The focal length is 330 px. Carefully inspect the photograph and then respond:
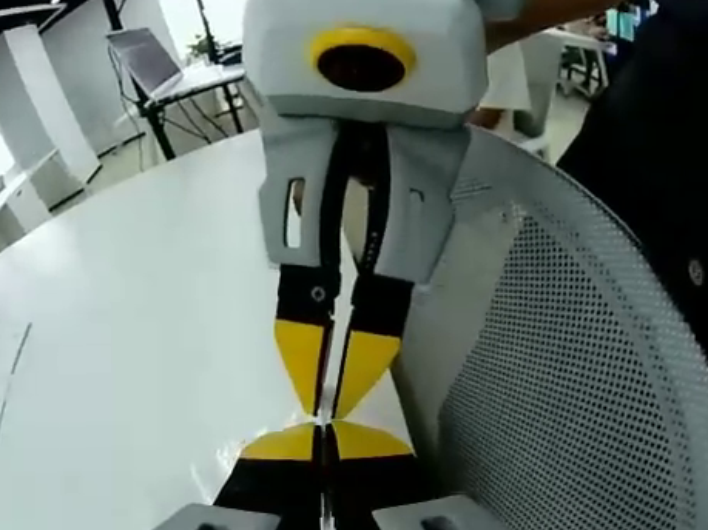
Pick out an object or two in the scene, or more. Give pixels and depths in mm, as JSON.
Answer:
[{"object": "white table", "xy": [122, 364], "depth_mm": 292}]

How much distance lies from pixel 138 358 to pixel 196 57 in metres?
3.55

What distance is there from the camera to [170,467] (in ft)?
0.69

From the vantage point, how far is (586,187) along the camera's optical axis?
0.18 m

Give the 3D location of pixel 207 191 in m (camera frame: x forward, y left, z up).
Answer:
(0.528, 0.255, 0.131)

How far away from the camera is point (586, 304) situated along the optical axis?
158 mm

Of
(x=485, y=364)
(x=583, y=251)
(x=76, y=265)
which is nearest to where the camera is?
(x=583, y=251)

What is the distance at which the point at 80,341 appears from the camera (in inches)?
12.69

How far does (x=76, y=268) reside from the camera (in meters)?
0.45

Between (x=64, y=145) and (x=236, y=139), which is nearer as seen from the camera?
(x=236, y=139)

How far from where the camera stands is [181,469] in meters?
0.21

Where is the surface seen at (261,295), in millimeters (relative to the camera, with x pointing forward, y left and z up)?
(341, 99, -32)

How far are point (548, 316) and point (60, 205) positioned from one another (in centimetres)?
474.7

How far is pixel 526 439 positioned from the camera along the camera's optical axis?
18.0 centimetres

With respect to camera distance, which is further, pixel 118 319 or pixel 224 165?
pixel 224 165

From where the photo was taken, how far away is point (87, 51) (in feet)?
8.39

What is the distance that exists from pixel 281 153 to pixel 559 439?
0.23 m

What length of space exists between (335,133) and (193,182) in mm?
551
